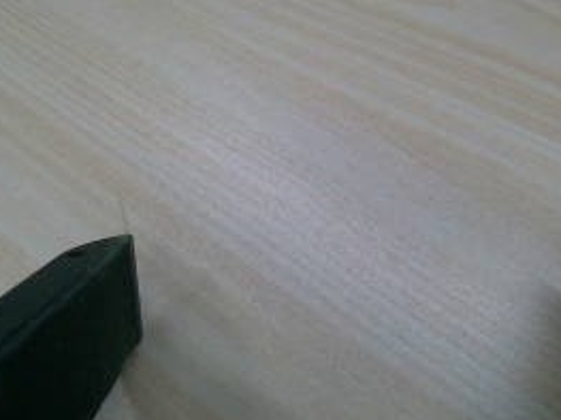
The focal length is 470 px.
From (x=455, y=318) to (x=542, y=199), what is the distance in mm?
39

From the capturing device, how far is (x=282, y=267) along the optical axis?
10.5 centimetres

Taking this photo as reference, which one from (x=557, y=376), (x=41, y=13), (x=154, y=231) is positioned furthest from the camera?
(x=41, y=13)

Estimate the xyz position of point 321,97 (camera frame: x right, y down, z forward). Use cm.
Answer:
(1.1, -3.1, 12.7)

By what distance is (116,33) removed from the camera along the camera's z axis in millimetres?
144

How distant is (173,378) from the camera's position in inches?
3.81

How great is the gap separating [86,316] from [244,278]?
4.4 centimetres

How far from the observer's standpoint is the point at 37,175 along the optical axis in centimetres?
12.2

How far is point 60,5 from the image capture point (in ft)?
0.496

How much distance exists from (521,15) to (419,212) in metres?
0.078

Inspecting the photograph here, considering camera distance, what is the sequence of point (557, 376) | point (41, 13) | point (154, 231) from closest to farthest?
point (557, 376) < point (154, 231) < point (41, 13)

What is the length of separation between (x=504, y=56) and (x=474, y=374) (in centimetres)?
9.1

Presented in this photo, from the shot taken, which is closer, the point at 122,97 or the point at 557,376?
the point at 557,376

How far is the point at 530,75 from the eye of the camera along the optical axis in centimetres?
12.6

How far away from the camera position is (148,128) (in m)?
0.126

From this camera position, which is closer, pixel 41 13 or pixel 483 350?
pixel 483 350

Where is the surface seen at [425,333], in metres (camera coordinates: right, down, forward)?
(0.031, 0.026, 0.096)

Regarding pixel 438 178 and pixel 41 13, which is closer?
pixel 438 178

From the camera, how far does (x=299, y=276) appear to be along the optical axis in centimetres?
10.4

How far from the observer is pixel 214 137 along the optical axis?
123 millimetres

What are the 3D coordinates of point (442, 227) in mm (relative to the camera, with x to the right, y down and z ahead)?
(38, 4, 107)

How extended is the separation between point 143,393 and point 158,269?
0.027 meters

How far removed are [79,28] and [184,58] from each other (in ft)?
0.117
